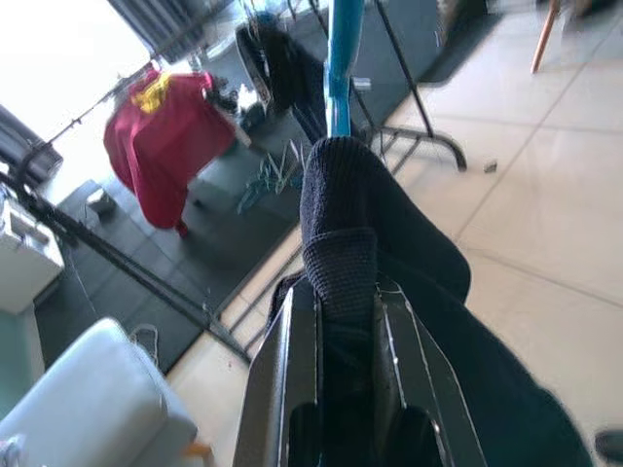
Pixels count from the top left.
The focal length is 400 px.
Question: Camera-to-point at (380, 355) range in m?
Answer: 0.075 metres

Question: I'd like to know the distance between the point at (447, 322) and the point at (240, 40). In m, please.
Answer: 1.019 metres

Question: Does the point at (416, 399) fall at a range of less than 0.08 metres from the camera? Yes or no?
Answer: yes

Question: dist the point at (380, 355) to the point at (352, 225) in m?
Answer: 0.030 metres

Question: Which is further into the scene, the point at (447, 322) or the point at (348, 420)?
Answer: the point at (447, 322)

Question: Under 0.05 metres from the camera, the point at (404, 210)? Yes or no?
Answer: no

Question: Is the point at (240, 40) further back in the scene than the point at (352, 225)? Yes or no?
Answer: yes

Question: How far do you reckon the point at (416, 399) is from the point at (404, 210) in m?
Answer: 0.058 metres

